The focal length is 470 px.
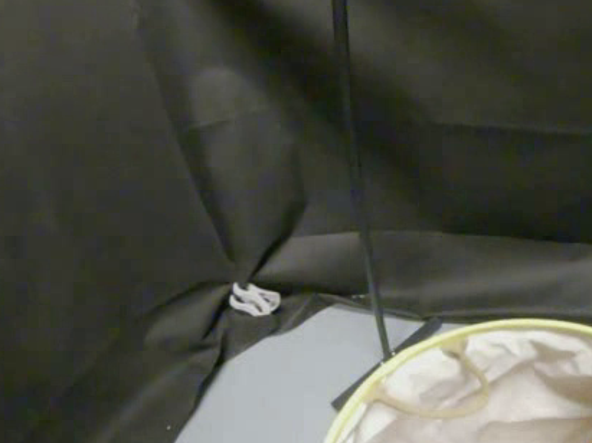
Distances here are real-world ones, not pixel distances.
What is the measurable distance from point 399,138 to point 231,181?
1.294 feet

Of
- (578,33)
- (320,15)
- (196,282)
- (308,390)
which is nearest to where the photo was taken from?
(578,33)

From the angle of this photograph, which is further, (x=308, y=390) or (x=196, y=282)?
(x=196, y=282)

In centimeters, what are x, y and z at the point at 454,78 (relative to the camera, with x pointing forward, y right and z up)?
(64.4, 21.3, 25.4)

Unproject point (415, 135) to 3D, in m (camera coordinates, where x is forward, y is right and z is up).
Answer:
(0.728, 0.183, 0.162)

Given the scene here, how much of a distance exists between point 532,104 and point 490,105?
6.3cm

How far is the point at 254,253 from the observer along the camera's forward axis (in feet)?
3.537

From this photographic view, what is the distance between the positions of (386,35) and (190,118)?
0.446m

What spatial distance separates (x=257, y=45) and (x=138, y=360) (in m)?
0.737

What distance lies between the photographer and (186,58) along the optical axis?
85.7 cm

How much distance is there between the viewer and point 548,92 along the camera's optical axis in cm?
58.5

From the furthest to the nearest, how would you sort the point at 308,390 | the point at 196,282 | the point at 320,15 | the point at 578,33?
the point at 196,282 → the point at 308,390 → the point at 320,15 → the point at 578,33

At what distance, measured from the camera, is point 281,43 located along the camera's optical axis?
0.768 meters

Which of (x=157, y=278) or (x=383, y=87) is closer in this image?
(x=383, y=87)

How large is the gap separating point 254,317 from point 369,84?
633 mm

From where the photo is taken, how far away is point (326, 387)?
0.854m

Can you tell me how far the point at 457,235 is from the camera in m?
0.810

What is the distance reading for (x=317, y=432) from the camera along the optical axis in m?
0.776

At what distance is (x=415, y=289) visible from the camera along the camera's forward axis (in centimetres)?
86.6

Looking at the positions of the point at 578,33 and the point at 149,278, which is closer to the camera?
the point at 578,33

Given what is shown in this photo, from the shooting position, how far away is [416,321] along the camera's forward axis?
913mm

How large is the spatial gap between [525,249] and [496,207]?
11.6 cm

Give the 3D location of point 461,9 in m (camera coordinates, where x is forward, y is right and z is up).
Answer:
(0.578, 0.192, 0.360)
